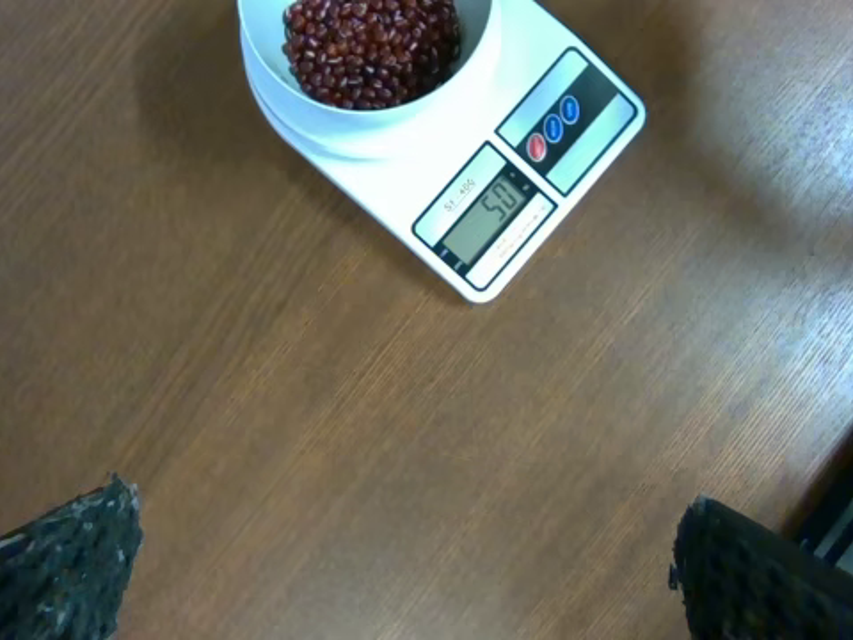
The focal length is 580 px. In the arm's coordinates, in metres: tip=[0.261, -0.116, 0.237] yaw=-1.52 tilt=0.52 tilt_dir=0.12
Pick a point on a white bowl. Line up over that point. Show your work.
White bowl: at (358, 134)
Spot straight below the gripper: (430, 404)
Gap right in the picture ≈ -0.040 m
Gap up in the picture ≈ 0.147 m
Picture right, in the arm's axes = (cos(yaw), sin(yaw)) = (cos(-1.52), sin(-1.52)) = (0.051, -0.999)
Picture up, in the arm's axes = (-sin(yaw), cos(yaw)) = (0.999, 0.051)
Move = gap right · picture right + gap up · picture up = -0.040 · (0.051, -0.999) + 0.147 · (0.999, 0.051) = (0.145, 0.047) m
Target = tip + move = (0.261, -0.116) + (0.145, 0.047) = (0.406, -0.069) m
Length of the move = √(0.145² + 0.047²) = 0.152 m
Lined up already (within 0.02 m)? 0.152 ≥ 0.02, so no
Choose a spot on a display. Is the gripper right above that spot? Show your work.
Display: at (489, 216)
Spot straight below the gripper: (430, 404)
Gap right in the picture ≈ 0.033 m
Gap up in the picture ≈ 0.108 m
Picture right, in the arm's axes = (cos(yaw), sin(yaw)) = (cos(-1.52), sin(-1.52)) = (0.051, -0.999)
Picture up, in the arm's axes = (-sin(yaw), cos(yaw)) = (0.999, 0.051)
Move = gap right · picture right + gap up · picture up = 0.033 · (0.051, -0.999) + 0.108 · (0.999, 0.051) = (0.110, -0.027) m
Target = tip + move = (0.261, -0.116) + (0.110, -0.027) = (0.371, -0.143) m
Length of the move = √(0.110² + (-0.027)²) = 0.113 m
Lined up (within 0.02 m)? 0.113 ≥ 0.02, so no
